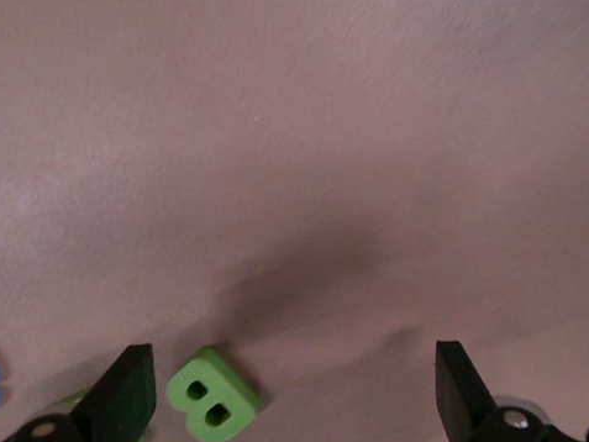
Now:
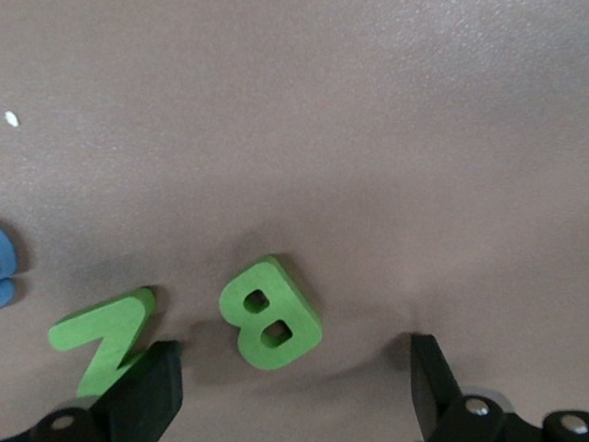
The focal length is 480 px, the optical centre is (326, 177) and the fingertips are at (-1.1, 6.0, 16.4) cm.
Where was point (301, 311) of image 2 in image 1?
[236, 395]
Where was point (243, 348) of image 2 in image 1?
[192, 429]
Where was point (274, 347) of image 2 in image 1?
[217, 425]
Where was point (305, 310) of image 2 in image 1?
[239, 394]
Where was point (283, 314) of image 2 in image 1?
[220, 398]
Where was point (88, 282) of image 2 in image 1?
[61, 380]
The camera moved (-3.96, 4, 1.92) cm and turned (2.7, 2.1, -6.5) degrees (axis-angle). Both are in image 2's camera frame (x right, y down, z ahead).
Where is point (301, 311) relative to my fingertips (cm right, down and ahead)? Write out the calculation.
Same point in image 1: (236, 395)
Lens distortion: small
With the camera's turn undone = (236, 395) rotated by (-2.7, -2.1, 6.5) degrees = (189, 412)
Disparity in x = 189 − 301 = -112 px
Pixels from centre = 189 − 326 = -137 px
Depth = (focal length × move right − pixels from centre × move ahead) ÷ disparity = (480 × (-3.96) − (-137) × 1.92) ÷ (-112) = (-1900.8 − (-263.04)) ÷ (-112) = -1637.76 ÷ (-112) = 14.6 cm
Right of the camera = (x − centre x) × depth ÷ focal length = (301 − 326) × 14.6 ÷ 480 = -0.8 cm
Down from the camera = (y − centre y) × depth ÷ focal length = (311 − 177) × 14.6 ÷ 480 = 4.1 cm
Offset = (right, down, depth) − fingertips = (-0.8, 4.1, 14.6) − (-1.1, 6.0, 16.4) = (0.3, -1.9, -1.8) cm
Would the fingertips close on that exact spot? no
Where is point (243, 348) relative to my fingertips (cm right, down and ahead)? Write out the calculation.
Same point in image 1: (192, 429)
Lens distortion: small
With the camera's turn undone = (192, 429) rotated by (-2.7, -2.1, 6.5) degrees = (139, 443)
Disparity in x = 139 − 243 = -104 px
Pixels from centre = 139 − 326 = -187 px
Depth = (focal length × move right − pixels from centre × move ahead) ÷ disparity = (480 × (-3.96) − (-187) × 1.92) ÷ (-104) = (-1900.8 − (-359.04)) ÷ (-104) = -1541.76 ÷ (-104) = 14.8 cm
Right of the camera = (x − centre x) × depth ÷ focal length = (243 − 326) × 14.8 ÷ 480 = -2.6 cm
Down from the camera = (y − centre y) × depth ÷ focal length = (348 − 177) × 14.8 ÷ 480 = 5.3 cm
Offset = (right, down, depth) − fingertips = (-2.6, 5.3, 14.8) − (-1.1, 6.0, 16.4) = (-1.5, -0.7, -1.6) cm
Would the fingertips close on that exact spot? yes
